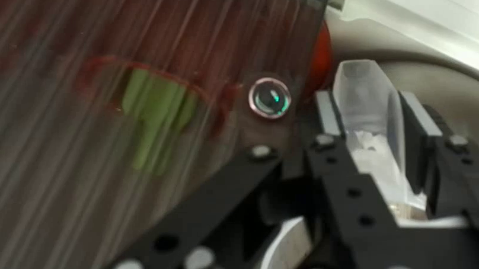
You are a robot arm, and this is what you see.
<question>Looking at the picture, what's the actual width of the round stud @ <269, 98>? Reply in plain English.</question>
<answer>I'd put it at 1.5 cm.</answer>
<question>Depth to the round stud @ <269, 98>, please. Reply in plain English.</question>
<answer>Estimated at 15.5 cm.</answer>
